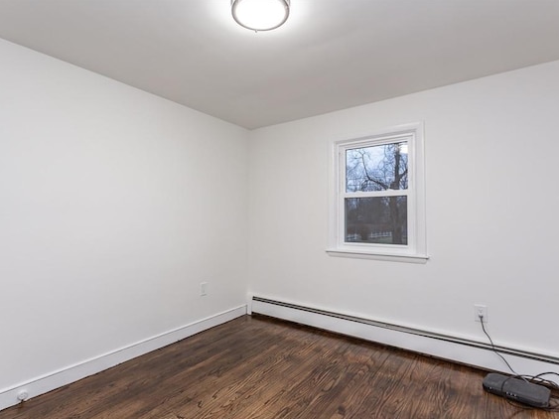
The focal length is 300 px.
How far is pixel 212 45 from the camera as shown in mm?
2005

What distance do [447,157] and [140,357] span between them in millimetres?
3218

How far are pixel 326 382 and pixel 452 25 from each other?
2.52m

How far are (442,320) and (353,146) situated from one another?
6.07 feet

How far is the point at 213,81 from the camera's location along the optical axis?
2.55 metres

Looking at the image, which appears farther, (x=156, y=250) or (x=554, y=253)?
(x=156, y=250)

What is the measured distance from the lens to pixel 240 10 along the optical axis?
1581mm

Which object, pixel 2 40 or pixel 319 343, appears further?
pixel 319 343

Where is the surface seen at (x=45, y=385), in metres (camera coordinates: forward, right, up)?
(2.03, -1.64, -1.23)

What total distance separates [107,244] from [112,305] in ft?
1.67

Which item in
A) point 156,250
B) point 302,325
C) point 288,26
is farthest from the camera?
point 302,325

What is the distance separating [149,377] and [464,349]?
2.54m

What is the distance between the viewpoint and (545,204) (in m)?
2.31

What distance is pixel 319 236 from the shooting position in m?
3.38

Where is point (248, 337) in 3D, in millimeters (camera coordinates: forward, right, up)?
(3083, -323, -1317)

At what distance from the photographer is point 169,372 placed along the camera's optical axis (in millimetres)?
2347

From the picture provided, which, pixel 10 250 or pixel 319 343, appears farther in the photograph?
pixel 319 343

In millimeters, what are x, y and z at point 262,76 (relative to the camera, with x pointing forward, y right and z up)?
(2477, -144, 1095)

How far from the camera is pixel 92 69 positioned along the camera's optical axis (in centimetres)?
230

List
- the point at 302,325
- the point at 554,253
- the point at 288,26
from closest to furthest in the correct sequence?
the point at 288,26 → the point at 554,253 → the point at 302,325

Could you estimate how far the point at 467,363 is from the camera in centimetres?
251

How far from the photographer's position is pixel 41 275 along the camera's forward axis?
6.69 feet

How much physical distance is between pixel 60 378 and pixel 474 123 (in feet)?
12.4
